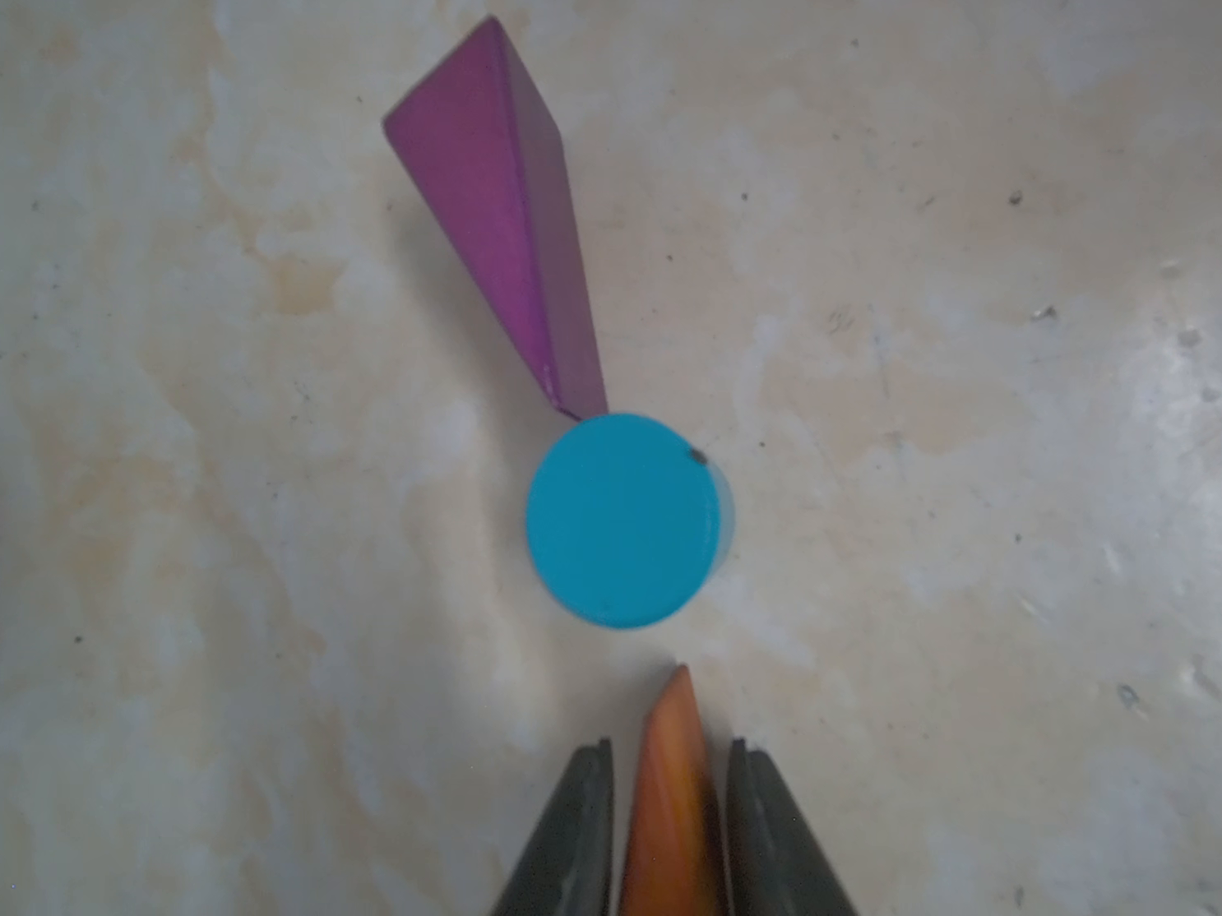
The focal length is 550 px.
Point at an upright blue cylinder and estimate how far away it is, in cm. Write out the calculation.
Pixel: (620, 518)
Edge pixels: (557, 600), (688, 443)
Apparent size = √((688 − 557)² + (600 − 443)²) = 204 px
Real size ≈ 2.8 cm
Distance = focal length × real size ÷ apparent size = 550 × 2.8 ÷ 204 = 7.5 cm
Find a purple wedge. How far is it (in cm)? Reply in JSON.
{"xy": [503, 194], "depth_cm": 8.7}
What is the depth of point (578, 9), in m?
0.118
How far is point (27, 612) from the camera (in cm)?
13.4
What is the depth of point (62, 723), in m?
0.129
